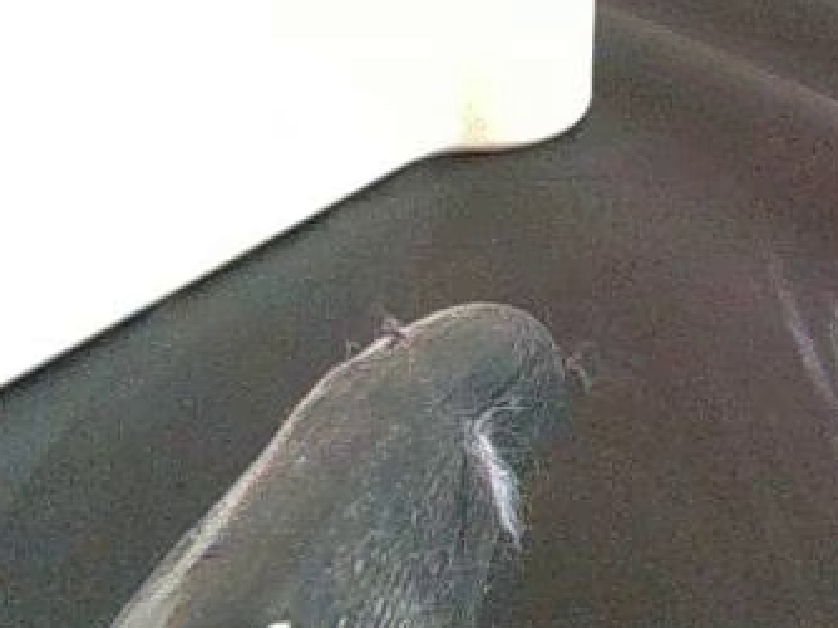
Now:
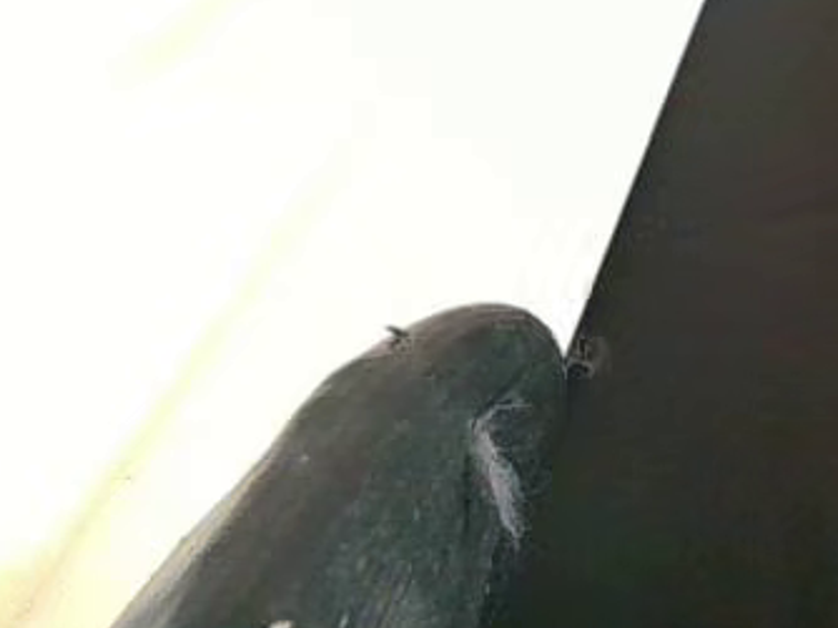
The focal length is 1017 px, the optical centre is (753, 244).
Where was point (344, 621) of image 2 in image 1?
on the gripper
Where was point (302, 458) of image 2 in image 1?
on the gripper
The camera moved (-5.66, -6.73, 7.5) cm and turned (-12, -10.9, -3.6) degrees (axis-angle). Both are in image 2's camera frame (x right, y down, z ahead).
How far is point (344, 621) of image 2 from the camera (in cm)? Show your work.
Match in image 1: it moves with the camera, so can't triangulate
Depth: about 6.2 cm
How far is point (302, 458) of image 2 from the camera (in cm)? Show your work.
Match in image 1: it moves with the camera, so can't triangulate
Depth: about 6.5 cm
